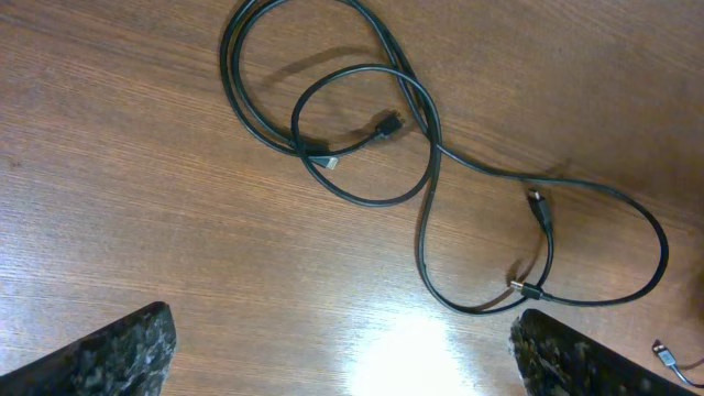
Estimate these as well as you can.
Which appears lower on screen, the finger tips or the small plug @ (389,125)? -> the finger tips
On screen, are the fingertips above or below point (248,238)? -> below
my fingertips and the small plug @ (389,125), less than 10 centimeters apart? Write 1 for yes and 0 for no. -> 0
